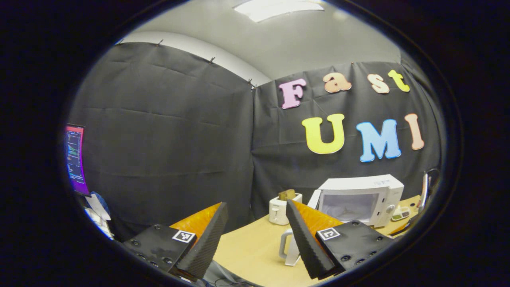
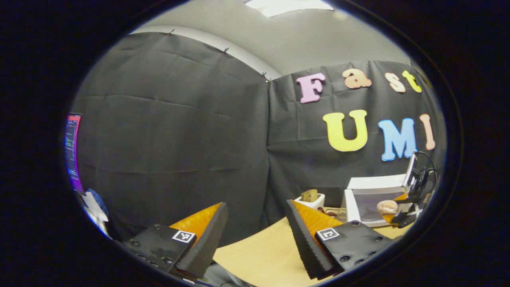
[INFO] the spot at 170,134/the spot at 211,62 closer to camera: The spot at 170,134
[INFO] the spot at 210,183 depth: 0.699 metres
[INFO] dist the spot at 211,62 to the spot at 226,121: 0.584 metres
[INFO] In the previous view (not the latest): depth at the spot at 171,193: 0.613 metres
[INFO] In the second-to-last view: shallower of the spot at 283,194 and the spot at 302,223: The spot at 302,223
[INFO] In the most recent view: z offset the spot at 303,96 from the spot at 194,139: 0.373 metres
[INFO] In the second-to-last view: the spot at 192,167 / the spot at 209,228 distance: 0.783 metres
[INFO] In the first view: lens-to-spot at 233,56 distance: 2.029 metres
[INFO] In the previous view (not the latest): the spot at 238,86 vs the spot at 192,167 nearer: The spot at 192,167
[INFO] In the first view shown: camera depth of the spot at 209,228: 0.079 metres
